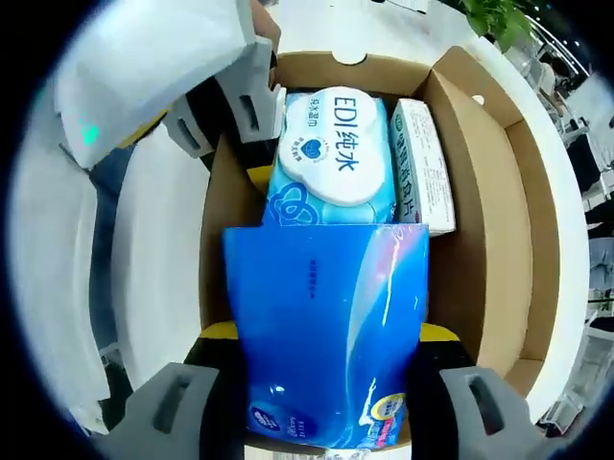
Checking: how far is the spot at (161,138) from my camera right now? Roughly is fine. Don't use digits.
eight inches
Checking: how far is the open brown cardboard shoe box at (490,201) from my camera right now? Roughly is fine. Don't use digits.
four inches
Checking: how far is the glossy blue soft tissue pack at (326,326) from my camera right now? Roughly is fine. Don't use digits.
three inches
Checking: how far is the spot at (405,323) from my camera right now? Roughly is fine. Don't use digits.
three inches
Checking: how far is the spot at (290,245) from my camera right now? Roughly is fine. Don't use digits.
three inches
